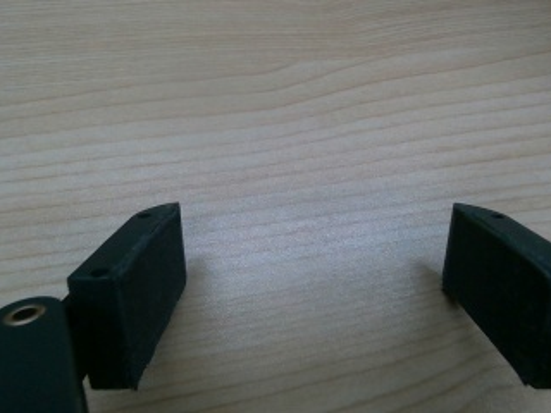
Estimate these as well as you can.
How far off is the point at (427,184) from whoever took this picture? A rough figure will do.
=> 12 cm
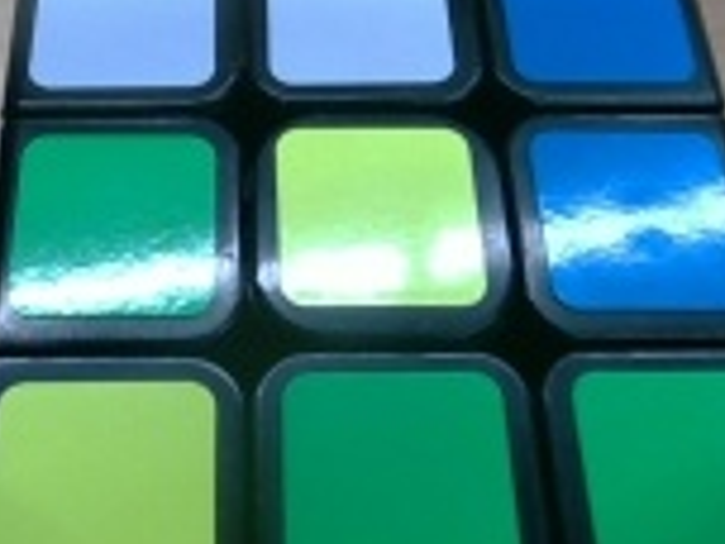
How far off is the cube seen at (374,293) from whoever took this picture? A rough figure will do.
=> 8 cm
